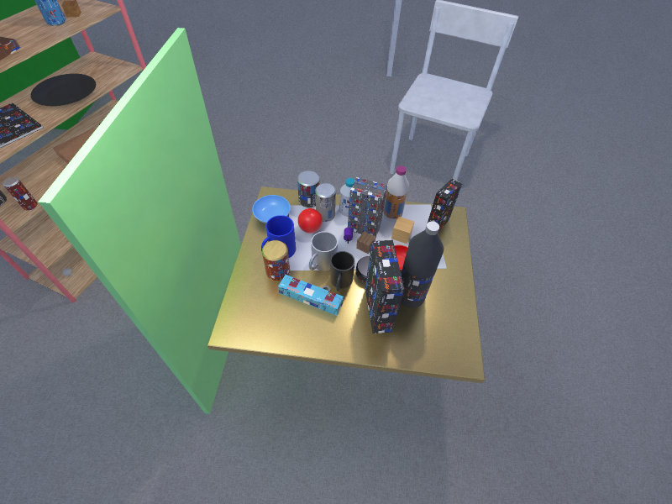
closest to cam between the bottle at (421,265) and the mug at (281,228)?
The bottle

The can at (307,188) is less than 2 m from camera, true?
Yes

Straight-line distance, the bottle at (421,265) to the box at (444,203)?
0.31 m

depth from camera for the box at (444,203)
1.23 m

